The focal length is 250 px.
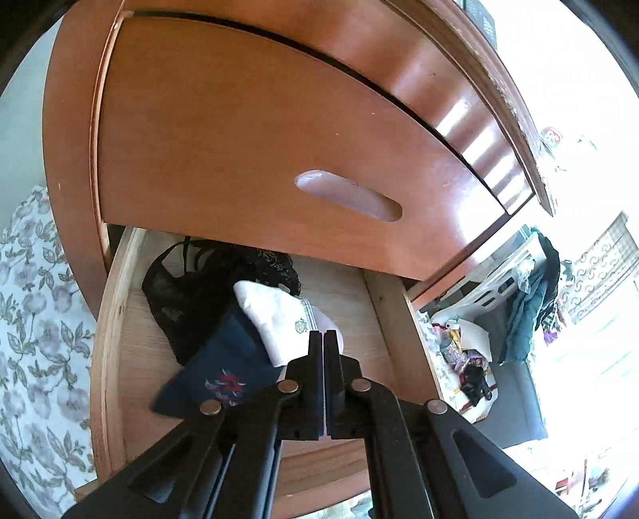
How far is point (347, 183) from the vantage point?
6.46 inches

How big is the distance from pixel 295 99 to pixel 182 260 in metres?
0.223

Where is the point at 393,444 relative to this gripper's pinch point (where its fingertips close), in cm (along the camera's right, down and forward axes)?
(1.9, 0.8, -8.2)

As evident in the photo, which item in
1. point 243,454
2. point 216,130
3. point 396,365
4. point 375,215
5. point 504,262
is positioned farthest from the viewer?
point 504,262

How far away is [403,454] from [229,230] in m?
0.176

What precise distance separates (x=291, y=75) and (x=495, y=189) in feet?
0.693

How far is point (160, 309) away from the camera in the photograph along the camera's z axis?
206 millimetres

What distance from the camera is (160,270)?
228mm

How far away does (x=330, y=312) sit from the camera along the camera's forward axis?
0.339 meters

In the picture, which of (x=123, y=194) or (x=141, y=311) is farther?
(x=141, y=311)

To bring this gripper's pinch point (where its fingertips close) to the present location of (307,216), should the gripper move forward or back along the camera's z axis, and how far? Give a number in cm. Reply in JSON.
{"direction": "forward", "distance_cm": 5.3}

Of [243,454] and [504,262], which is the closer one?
[243,454]

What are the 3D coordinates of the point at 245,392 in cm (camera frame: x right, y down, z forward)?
(-6.3, 10.3, 18.9)

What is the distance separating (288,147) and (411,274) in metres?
0.225

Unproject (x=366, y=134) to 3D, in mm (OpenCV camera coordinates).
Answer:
(30, -87, 132)

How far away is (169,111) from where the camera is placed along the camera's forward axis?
91 mm

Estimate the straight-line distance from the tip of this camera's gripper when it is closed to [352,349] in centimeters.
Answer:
21.0

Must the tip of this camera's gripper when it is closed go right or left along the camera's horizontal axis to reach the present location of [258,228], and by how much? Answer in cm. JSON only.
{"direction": "left", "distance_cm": 4.6}

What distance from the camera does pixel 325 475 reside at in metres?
0.186

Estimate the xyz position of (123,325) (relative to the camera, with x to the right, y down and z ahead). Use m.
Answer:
(-0.192, 0.051, 0.181)

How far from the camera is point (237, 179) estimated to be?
142 millimetres

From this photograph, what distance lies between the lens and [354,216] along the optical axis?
0.633 feet

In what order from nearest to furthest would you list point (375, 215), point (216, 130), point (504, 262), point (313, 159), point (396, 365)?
point (216, 130) → point (313, 159) → point (375, 215) → point (396, 365) → point (504, 262)

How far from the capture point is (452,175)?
0.170m

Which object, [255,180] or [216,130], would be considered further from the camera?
[255,180]

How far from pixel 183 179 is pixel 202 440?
143 mm

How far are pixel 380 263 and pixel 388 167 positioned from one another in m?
0.120
